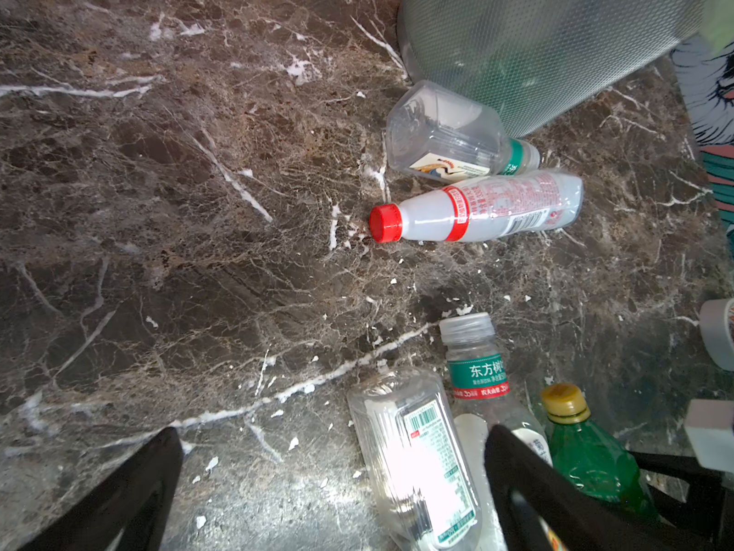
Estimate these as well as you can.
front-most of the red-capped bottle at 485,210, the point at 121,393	the point at 121,393
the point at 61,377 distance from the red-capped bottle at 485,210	0.32 m
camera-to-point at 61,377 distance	0.17 m
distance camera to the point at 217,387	0.20 m
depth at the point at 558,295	0.37 m
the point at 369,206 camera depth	0.29 m
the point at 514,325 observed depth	0.34 m
